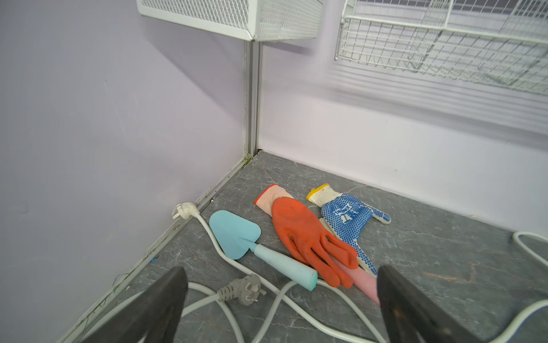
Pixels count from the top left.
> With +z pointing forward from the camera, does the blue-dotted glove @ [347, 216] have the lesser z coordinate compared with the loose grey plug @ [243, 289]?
no
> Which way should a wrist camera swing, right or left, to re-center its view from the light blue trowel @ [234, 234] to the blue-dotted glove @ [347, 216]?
right
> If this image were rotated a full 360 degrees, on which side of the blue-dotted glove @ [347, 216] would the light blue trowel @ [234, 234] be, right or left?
left
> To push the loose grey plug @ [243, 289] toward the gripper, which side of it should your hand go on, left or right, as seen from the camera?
left
